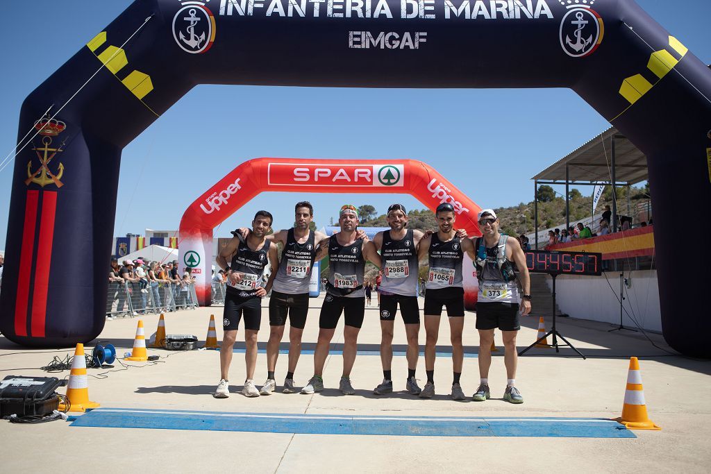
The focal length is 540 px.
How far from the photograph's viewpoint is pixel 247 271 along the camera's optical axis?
5602mm

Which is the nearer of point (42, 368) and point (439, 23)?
point (42, 368)

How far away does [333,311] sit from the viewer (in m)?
5.63

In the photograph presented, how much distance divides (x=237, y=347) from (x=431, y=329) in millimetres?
4421

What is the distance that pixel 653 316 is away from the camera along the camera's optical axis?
43.2ft

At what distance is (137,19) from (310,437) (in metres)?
6.72

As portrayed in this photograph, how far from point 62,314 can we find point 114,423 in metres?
4.33

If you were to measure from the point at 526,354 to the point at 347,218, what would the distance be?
4506mm

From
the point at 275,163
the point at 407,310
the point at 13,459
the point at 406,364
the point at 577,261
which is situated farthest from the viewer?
the point at 275,163

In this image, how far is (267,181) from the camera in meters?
16.8

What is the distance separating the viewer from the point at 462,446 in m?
3.91

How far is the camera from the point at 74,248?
26.2 ft

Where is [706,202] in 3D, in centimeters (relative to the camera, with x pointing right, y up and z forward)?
(503, 49, 779)

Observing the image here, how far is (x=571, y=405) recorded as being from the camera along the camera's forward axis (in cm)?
526

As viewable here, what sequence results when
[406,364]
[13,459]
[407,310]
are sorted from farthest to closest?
[406,364]
[407,310]
[13,459]

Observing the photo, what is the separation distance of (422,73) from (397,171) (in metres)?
8.19

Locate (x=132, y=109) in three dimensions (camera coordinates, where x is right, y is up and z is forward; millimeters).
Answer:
(-3431, 1964, 8352)

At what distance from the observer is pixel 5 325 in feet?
26.3

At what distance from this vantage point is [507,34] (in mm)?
7816

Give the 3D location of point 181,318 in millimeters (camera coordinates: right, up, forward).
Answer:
(-5142, -2402, 16062)

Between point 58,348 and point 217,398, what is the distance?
13.9 feet

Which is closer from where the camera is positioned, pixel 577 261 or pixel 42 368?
pixel 42 368

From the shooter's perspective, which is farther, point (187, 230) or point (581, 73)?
point (187, 230)
